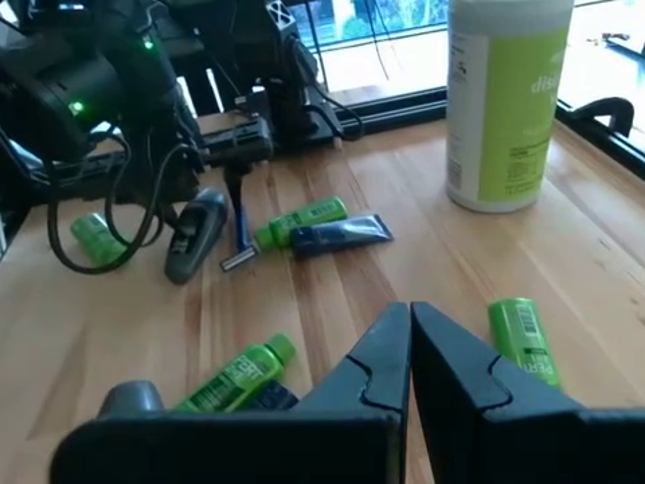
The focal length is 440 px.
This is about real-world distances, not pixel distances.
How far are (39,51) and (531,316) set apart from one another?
390 millimetres

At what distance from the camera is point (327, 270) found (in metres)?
0.42

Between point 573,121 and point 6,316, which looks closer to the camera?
point 6,316

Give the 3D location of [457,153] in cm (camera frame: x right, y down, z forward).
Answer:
(13.8, -9.0, 43.1)

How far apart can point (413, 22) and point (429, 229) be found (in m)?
3.39

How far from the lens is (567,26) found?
334 millimetres

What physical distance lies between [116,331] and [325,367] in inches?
7.83

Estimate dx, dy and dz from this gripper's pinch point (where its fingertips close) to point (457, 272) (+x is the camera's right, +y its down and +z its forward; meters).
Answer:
(0.103, 0.010, 0.286)

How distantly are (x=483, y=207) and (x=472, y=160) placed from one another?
0.06 metres

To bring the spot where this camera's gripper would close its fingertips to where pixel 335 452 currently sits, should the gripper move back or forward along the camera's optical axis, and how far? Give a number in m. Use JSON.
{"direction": "back", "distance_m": 0.073}

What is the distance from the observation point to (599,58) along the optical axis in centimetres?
269.1

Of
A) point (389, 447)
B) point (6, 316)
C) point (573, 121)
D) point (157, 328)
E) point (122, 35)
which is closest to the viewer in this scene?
point (389, 447)

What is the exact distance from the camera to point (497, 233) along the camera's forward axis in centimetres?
42.4

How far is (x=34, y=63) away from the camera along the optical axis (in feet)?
1.00

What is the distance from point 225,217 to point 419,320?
0.42 m

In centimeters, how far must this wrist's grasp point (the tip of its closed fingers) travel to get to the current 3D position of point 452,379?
4.1

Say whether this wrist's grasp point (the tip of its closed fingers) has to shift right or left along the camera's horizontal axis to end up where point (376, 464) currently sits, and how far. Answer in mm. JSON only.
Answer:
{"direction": "left", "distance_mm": 19}

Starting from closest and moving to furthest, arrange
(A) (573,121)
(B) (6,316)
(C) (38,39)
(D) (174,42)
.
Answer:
(C) (38,39)
(B) (6,316)
(A) (573,121)
(D) (174,42)

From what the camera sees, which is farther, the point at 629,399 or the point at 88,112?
the point at 88,112

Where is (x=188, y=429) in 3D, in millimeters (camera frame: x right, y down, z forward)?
(-10, 15, 35)

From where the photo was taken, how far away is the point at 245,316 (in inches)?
15.66

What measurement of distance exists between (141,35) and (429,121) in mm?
401

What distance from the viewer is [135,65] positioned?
1.161 feet

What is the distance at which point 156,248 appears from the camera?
1.618 ft

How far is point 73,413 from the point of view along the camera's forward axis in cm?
35.2

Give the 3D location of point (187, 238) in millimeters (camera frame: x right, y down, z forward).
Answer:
(-133, -3, 450)

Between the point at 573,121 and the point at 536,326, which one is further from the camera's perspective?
the point at 573,121
